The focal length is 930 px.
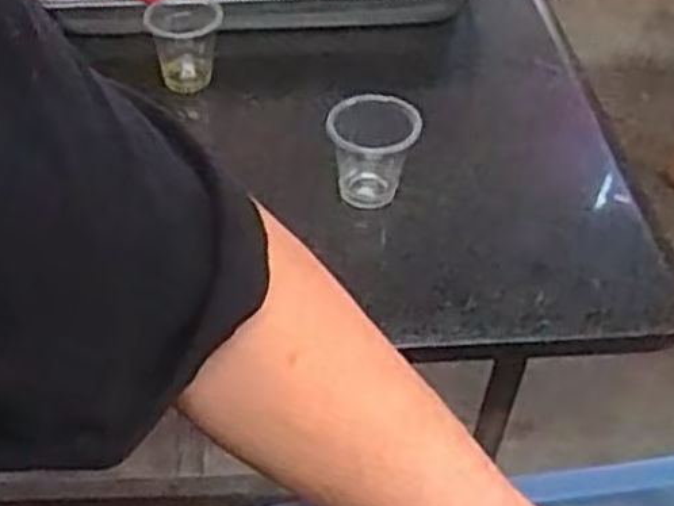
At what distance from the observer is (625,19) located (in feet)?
5.732

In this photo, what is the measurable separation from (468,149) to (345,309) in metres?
0.293

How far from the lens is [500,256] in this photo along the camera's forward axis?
54.6cm

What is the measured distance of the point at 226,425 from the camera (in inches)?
12.48

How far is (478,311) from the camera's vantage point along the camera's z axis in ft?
1.689

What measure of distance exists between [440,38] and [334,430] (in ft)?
1.487

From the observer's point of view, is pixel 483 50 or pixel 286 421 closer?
pixel 286 421

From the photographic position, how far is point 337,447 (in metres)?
0.312

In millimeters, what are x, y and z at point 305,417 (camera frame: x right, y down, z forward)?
(-11, 55, 309)

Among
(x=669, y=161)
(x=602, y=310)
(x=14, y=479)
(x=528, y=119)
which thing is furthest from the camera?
(x=669, y=161)

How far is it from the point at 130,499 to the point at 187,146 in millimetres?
646

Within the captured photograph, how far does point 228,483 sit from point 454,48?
44.5 cm

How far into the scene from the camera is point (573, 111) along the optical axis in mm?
624

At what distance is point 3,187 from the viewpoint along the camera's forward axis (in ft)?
0.642

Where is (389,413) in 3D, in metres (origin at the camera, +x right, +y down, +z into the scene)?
(0.017, 0.055, 0.320)

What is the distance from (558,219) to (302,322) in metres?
0.282

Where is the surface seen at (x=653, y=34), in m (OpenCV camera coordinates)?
(0.501, -0.350, 1.635)

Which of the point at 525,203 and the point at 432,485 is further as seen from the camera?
the point at 525,203

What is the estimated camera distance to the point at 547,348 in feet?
1.690

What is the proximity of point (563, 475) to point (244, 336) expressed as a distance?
17.5 centimetres

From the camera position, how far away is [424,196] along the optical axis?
576 mm

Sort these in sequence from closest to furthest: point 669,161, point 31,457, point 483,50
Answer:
1. point 31,457
2. point 483,50
3. point 669,161
